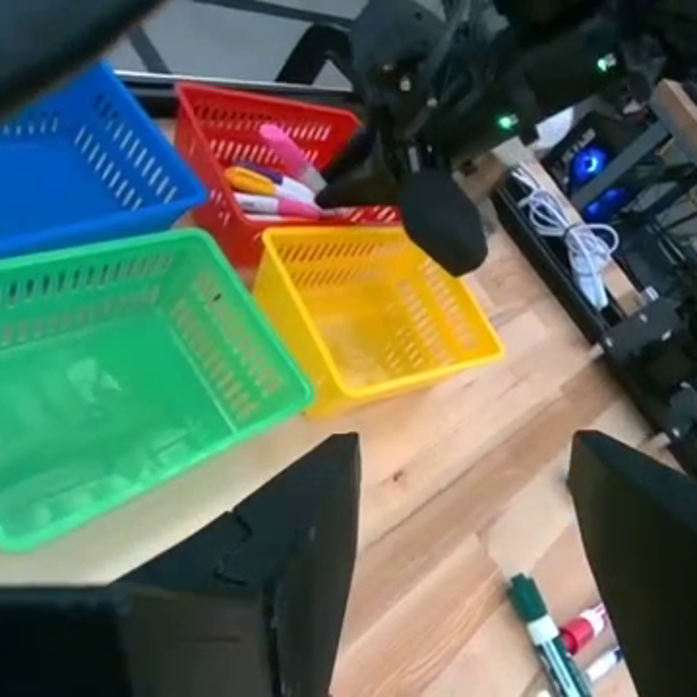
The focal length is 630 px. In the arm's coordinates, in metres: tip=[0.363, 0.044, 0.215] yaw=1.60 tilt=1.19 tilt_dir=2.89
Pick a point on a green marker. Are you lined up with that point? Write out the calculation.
Green marker: at (550, 659)
Where the gripper would land, going straight down: below the picture
Error right in the picture: about 0.234 m
Error up in the picture: about 0.064 m
Picture right, in the arm's axes = (cos(yaw), sin(yaw)) = (cos(1.60), sin(1.60)) = (-0.029, 1.000)
Picture up, in the arm's axes = (-sin(yaw), cos(yaw)) = (-1.000, -0.029)
Move = error right * picture right + error up * picture up = 0.234 * (-0.029, 1.000) + 0.064 * (-1.000, -0.029) = (-0.071, 0.232) m
Target = tip + move = (0.363, 0.044) + (-0.071, 0.232) = (0.292, 0.276) m
Distance to move = sqrt((-0.071)^2 + 0.232^2) = 0.243 m
Lined up (within 0.02 m)? 0.243 >= 0.02, so no
